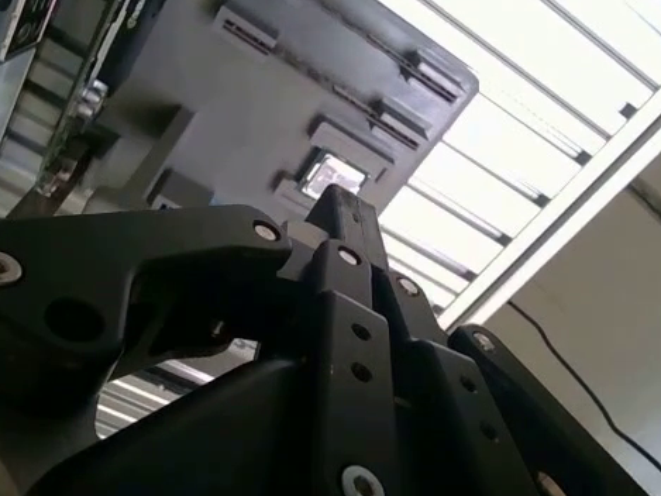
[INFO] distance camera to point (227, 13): 301 mm
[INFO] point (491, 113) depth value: 363 mm
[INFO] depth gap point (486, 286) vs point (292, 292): 330 mm
